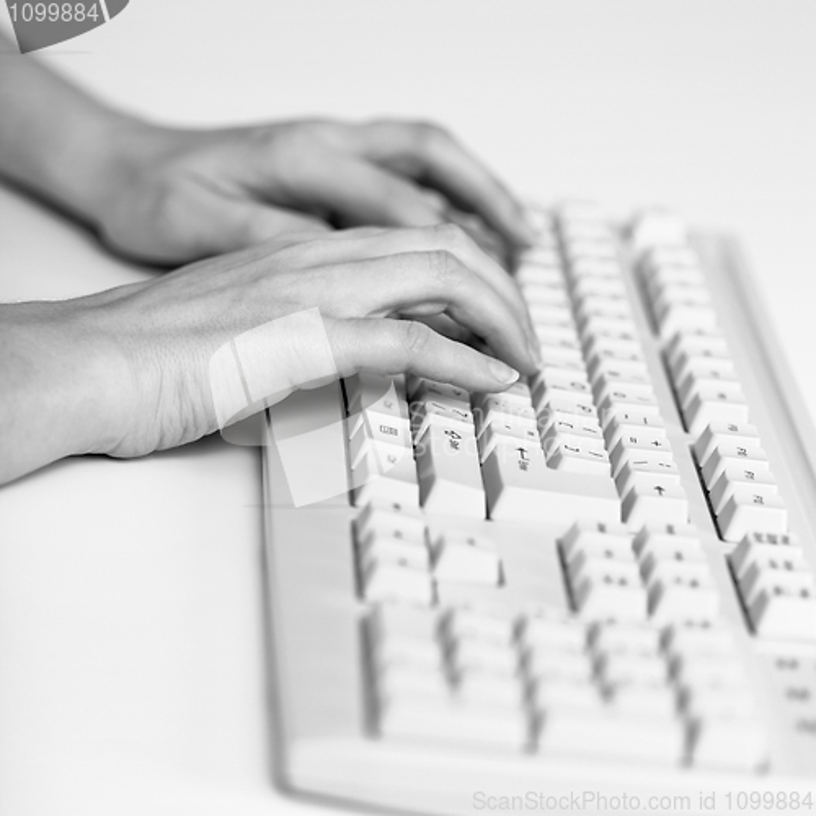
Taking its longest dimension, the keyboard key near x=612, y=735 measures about 4 centimetres.
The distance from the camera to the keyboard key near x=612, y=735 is 44 centimetres.
